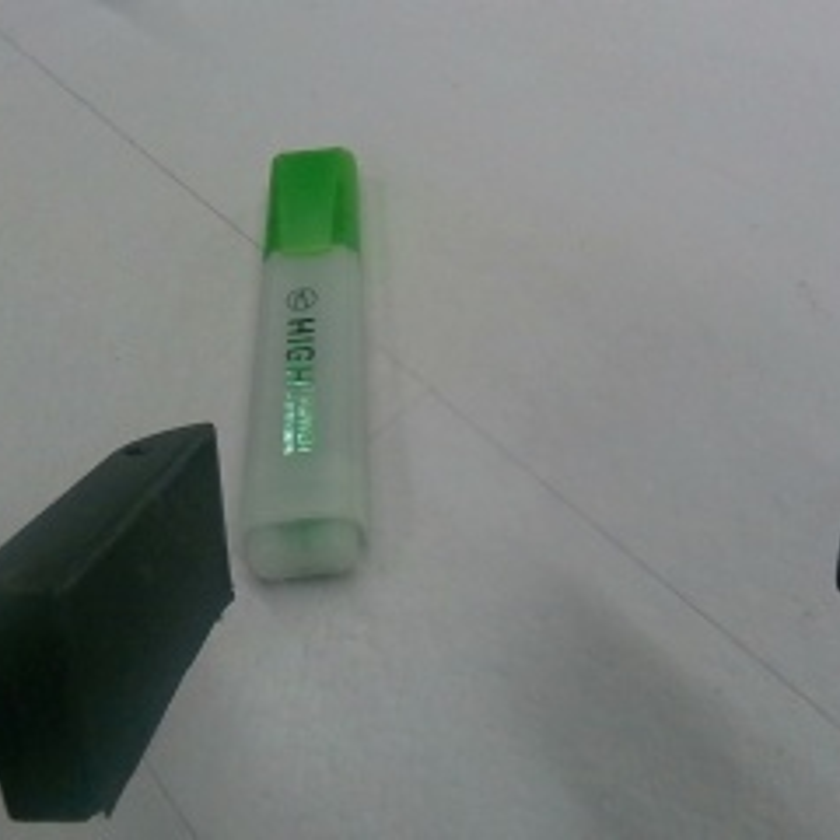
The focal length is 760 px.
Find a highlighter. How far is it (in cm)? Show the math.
Pixel: (309, 358)
Endpoints: (253, 364), (365, 364)
Size in the image = 365 − 253 = 112 px
True size ≈ 2.5 cm
Distance = focal length × true size / size in the image = 760 × 2.5 / 112 = 17.0 cm
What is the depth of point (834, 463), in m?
0.167
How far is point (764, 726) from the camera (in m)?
0.138
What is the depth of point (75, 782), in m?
0.065
